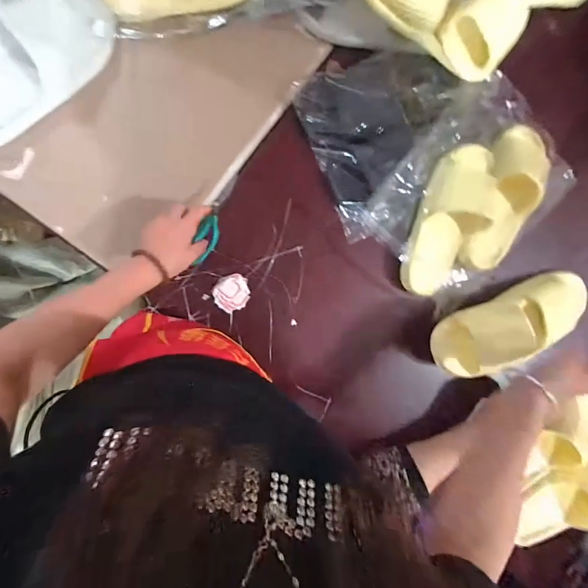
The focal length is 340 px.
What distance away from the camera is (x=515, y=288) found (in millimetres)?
629

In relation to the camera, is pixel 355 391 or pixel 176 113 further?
pixel 355 391

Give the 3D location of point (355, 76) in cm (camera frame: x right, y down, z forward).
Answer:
(9.5, -34.9, 54.4)

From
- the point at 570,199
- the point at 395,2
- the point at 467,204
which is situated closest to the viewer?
the point at 395,2

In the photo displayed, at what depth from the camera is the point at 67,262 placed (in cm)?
86.3

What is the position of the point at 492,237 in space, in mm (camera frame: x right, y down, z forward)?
(319, -93, 583)

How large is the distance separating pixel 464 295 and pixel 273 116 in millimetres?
429

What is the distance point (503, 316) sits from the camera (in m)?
0.544

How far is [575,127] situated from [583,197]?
6.03 inches

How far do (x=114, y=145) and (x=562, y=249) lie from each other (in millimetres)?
839

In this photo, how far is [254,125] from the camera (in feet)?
1.885

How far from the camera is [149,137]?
20.33 inches

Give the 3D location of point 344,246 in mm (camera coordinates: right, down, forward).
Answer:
(81, -81, 586)

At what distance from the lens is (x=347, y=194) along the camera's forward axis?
56.6cm

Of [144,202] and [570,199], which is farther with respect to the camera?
[570,199]

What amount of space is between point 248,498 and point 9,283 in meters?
0.887

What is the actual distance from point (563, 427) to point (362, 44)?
706 millimetres

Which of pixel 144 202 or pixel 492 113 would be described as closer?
pixel 144 202

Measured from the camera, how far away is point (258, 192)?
1.946ft

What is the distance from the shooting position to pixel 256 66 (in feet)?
1.779

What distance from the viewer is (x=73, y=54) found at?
0.450 m

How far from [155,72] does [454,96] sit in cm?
47.5

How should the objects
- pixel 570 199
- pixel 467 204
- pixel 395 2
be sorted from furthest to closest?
pixel 570 199 > pixel 467 204 > pixel 395 2
